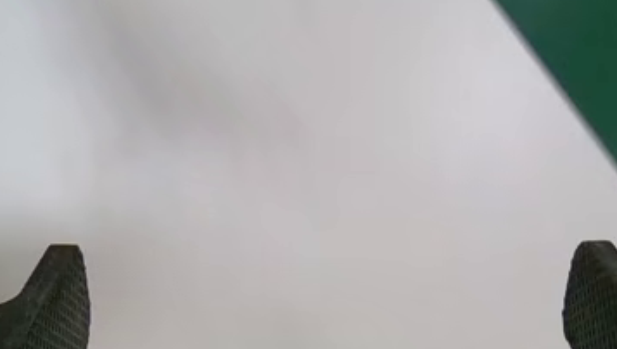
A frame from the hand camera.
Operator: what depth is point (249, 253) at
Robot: 60.1 centimetres
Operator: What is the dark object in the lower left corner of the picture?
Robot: A textured gripper finger
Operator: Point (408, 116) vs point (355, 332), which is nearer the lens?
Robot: point (355, 332)
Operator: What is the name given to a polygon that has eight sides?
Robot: A polygon that has eight sides is called an octagon.
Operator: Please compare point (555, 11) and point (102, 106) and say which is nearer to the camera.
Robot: point (102, 106)
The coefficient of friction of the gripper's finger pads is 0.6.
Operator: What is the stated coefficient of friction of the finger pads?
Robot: 0.6
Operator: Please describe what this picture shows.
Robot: The picture shows a close view of a plain, pale, blurry surface, with a dark green area in the upper right corner and two dark textured gripper fingers at the lower edges.
